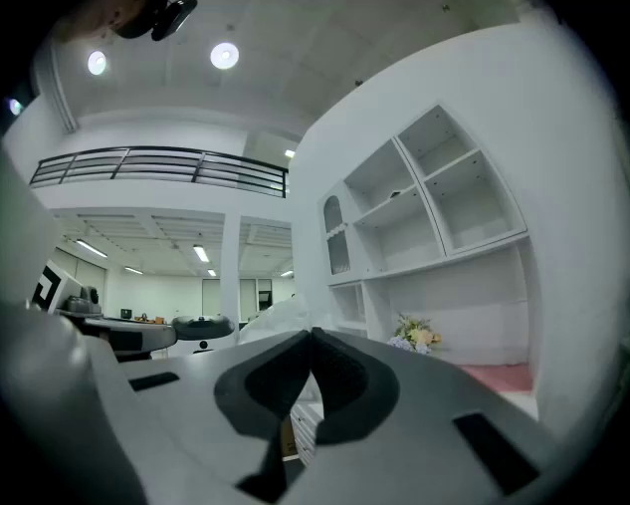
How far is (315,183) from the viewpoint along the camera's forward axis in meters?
1.722

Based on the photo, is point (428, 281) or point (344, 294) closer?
point (428, 281)

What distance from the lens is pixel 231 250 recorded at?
1.698 meters

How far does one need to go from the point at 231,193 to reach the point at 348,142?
161.5 cm

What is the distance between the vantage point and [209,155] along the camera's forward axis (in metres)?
1.993

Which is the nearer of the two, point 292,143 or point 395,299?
point 395,299

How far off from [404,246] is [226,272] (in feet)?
5.805

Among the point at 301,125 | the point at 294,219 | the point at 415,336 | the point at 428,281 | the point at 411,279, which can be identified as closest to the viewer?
the point at 415,336

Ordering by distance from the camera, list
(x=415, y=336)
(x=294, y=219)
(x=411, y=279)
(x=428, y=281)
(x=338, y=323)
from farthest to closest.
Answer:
(x=294, y=219) > (x=338, y=323) > (x=411, y=279) > (x=428, y=281) > (x=415, y=336)

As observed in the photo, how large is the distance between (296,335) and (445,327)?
848 millimetres

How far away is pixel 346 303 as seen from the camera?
97.9 centimetres

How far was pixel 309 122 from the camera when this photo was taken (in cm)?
323.7

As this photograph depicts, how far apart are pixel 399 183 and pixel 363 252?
489 millimetres

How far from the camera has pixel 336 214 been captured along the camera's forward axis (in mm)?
937

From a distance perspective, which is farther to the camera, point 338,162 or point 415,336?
point 338,162

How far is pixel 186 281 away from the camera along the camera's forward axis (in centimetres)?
449.0

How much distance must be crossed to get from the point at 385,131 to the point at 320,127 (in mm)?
1248

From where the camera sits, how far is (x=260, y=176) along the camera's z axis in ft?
7.938

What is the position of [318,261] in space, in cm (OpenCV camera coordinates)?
(4.1, 9.3, 154.7)

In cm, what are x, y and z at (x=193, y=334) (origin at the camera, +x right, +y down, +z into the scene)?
(-73.2, 49.2, 69.3)

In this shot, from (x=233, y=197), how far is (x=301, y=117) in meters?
3.137

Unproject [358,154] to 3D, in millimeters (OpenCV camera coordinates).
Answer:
(371, -827, 1121)

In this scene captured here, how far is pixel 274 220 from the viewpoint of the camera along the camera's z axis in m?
2.155
